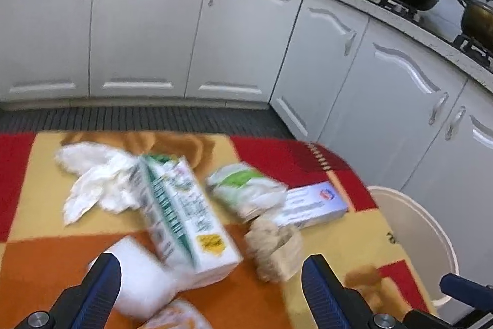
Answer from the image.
Vertically in the image, from the white foam block near [143, 277] to the green-and-white packet: up or down? -> up
As seen in the frame, should the blue-and-white box near [314, 203] be carried up or down to reach the white foam block near [143, 277]? -> down
The white foam block near [143, 277] is the destination. Which way should the blue-and-white box near [314, 203] be pushed: left or right? -> left
Keeping the green-and-white milk carton near [188, 218] where it is, which way must the blue-and-white box near [314, 203] be moved to reach it, right or left? -> left
Compared with the white foam block near [143, 277], is the green-and-white packet further right or left in the photo? -> right
